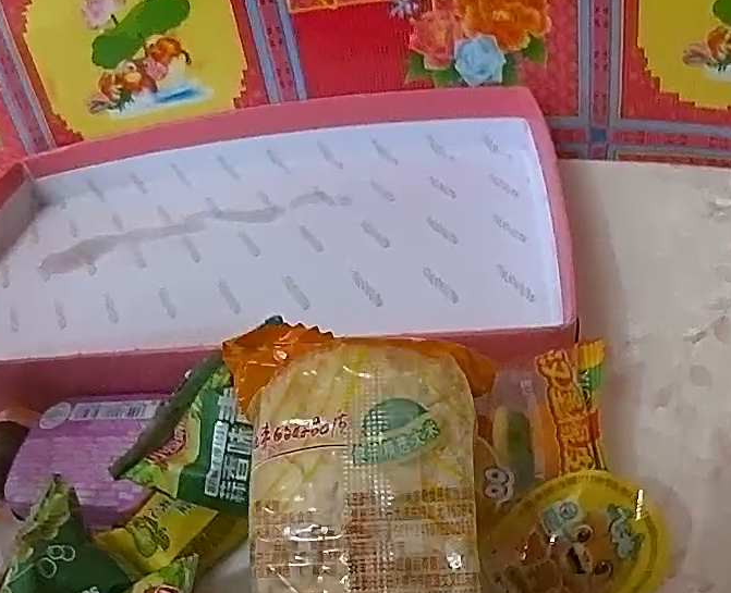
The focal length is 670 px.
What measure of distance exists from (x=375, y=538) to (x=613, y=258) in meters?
0.180

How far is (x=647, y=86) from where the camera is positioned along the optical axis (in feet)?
0.949

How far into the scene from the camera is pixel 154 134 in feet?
1.109

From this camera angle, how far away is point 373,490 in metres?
0.105

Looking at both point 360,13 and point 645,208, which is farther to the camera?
point 360,13

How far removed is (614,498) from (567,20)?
22.6 cm

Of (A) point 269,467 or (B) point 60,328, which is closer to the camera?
(A) point 269,467

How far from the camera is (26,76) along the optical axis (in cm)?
32.0

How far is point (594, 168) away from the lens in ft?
0.994

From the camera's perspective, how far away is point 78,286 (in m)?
0.284

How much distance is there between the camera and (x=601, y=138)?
31.2 centimetres

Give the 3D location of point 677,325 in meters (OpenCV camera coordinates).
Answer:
(0.105, 0.006, 0.211)

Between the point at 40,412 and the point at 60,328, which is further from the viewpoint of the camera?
the point at 60,328

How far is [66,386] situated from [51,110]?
201mm

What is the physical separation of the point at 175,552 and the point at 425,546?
7.9cm

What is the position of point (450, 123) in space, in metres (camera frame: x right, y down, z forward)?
(0.040, -0.084, 0.314)

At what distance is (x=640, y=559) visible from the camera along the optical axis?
0.429 feet
